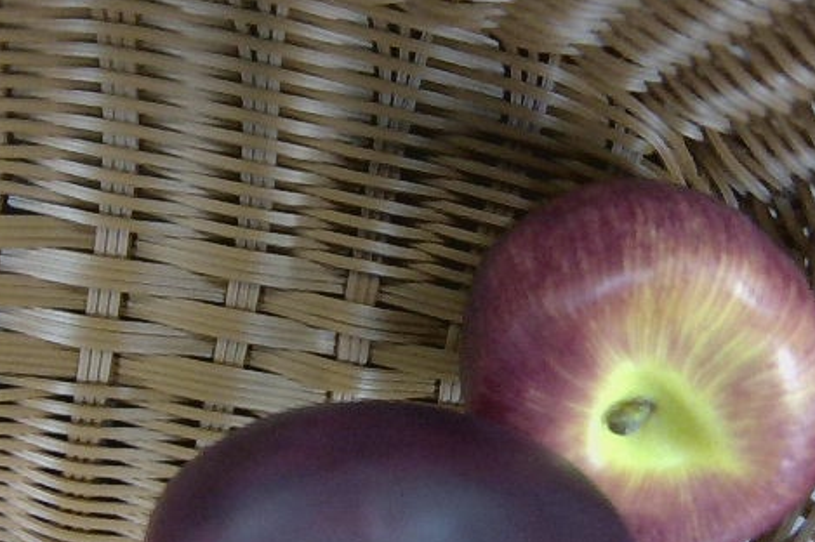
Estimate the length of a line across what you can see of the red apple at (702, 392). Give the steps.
Real size ~ 8.0 cm
Endpoints: (512, 231), (813, 486)
Apparent size = sqrt((813 - 512)**2 + (486 - 231)**2) = 394 px
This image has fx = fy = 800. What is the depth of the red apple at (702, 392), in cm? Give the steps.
Distance from the camera = focal length * real size / apparent size = 800 * 8.0 / 394 = 16.2 cm
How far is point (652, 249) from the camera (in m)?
0.152
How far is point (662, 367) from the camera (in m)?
0.155
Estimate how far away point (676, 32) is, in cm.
17.2
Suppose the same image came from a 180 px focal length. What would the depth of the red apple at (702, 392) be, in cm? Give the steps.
Distance from the camera = focal length * real size / apparent size = 180 * 8.0 / 394 = 3.7 cm
